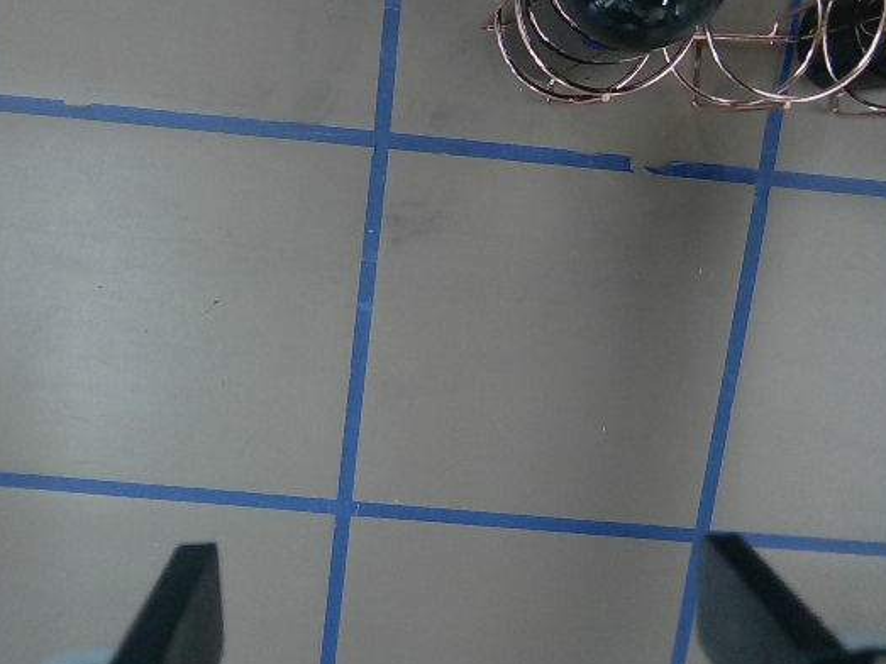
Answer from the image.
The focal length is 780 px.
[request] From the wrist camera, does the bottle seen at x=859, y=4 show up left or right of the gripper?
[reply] Right
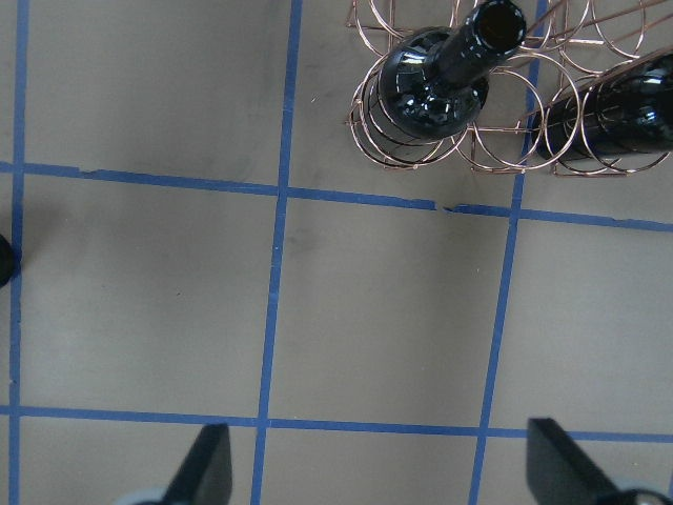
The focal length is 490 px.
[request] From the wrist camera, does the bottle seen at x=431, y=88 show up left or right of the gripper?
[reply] Right
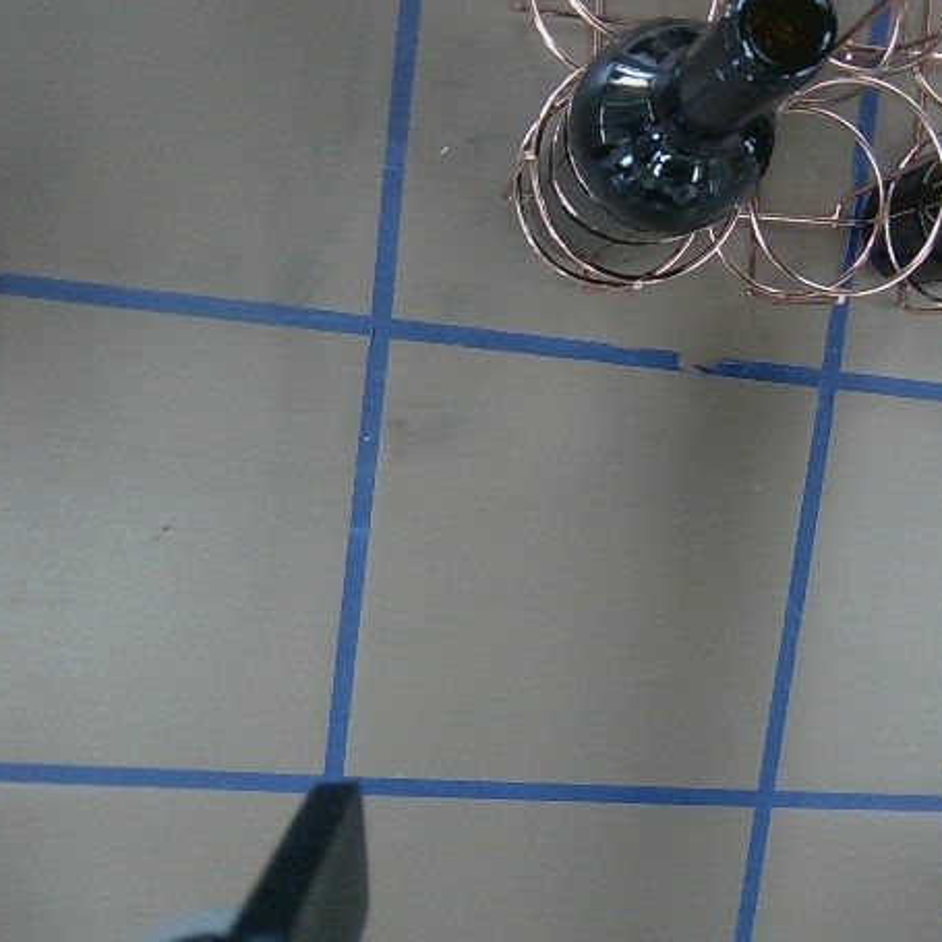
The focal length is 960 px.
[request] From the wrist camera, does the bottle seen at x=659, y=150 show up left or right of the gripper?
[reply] Right
